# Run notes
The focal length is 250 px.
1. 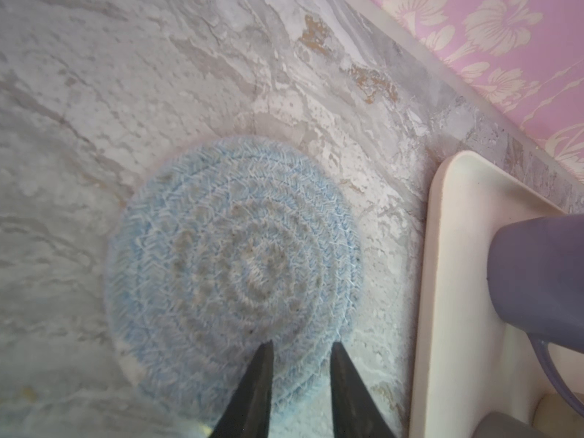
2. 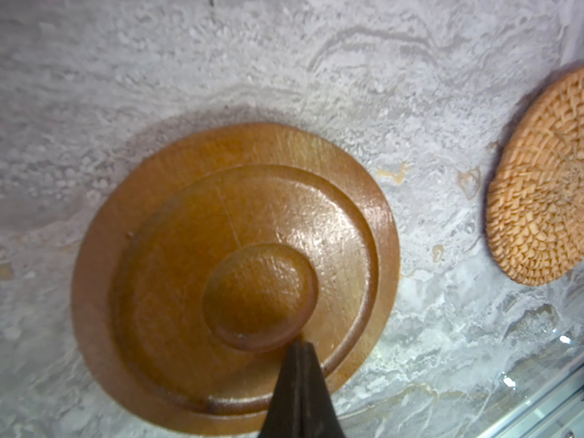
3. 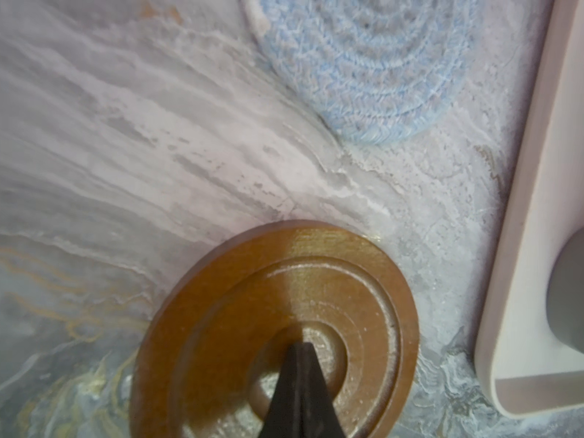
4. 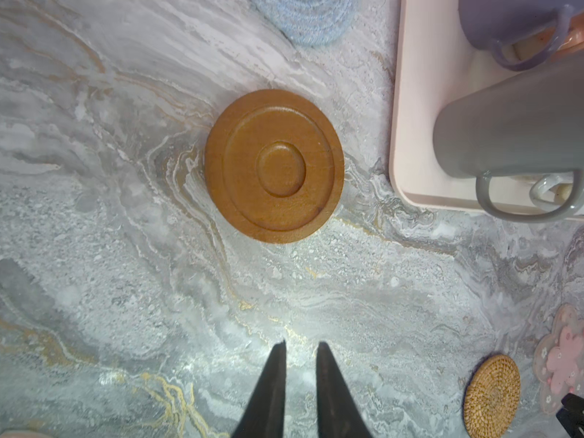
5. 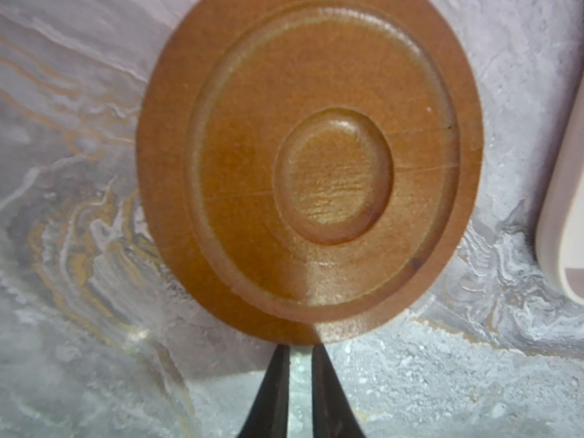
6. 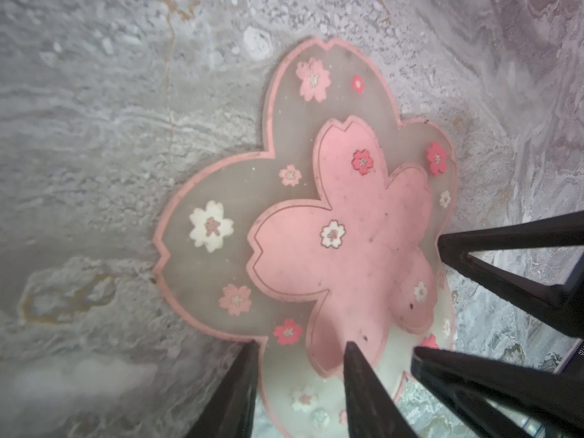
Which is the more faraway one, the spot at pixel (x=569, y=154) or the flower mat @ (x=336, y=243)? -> spot at pixel (x=569, y=154)
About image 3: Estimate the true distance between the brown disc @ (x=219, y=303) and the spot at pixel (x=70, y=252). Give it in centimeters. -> 4.6
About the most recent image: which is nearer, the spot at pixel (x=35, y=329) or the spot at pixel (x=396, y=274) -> spot at pixel (x=35, y=329)
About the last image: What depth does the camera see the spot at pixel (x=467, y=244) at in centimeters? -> 12.8
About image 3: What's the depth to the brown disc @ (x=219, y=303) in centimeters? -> 8.0
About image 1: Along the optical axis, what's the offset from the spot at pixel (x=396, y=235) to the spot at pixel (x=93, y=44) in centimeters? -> -5.8
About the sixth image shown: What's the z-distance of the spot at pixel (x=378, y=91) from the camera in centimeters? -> 11.0
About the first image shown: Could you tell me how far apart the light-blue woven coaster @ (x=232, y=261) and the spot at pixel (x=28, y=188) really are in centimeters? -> 6.4
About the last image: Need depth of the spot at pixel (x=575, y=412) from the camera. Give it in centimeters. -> 5.9
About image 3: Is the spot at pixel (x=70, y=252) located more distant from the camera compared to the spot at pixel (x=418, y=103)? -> nope
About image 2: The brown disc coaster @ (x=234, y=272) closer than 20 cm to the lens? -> yep
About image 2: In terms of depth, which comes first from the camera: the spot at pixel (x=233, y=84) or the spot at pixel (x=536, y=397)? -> spot at pixel (x=233, y=84)
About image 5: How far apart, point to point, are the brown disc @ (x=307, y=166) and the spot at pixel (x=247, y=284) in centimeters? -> 3.9
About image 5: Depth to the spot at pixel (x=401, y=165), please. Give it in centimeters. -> 8.1
